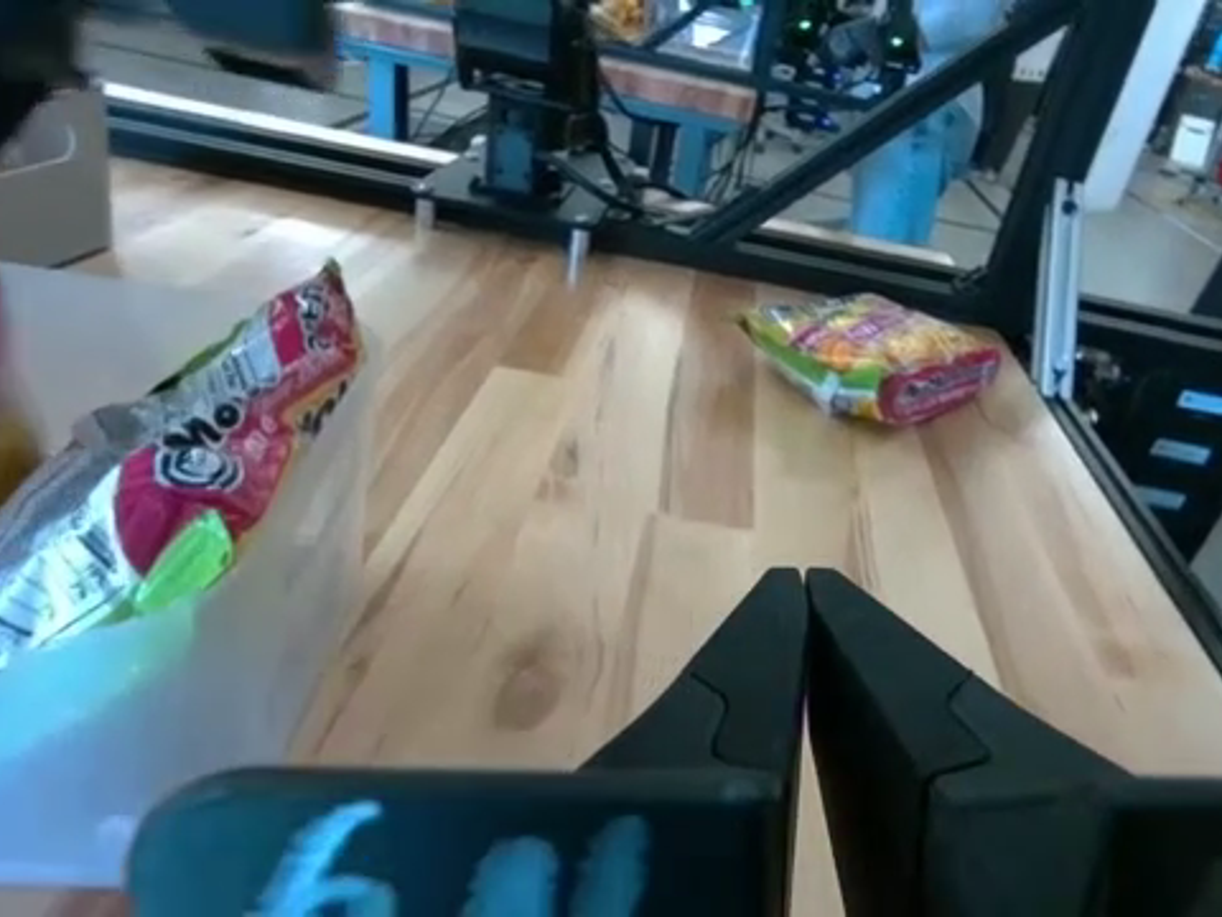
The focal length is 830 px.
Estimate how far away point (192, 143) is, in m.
0.565
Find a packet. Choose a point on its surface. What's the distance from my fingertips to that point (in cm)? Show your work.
Where the fingertips would meet: pixel (812, 609), depth ≈ 11.0 cm
Packet: pixel (887, 365), depth ≈ 41.5 cm
Forward = object depth - fingertip depth = 41.5 - 11.0 = 30.5 cm
Right of the fingertips ≈ 6.6 cm
Down from the fingertips ≈ -6.9 cm
Distance = √(forward² + right² + down²) = √(30.5² + 6.6² + (-6.9)²) = 32.0 cm
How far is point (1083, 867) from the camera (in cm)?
4.0
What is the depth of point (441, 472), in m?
0.328
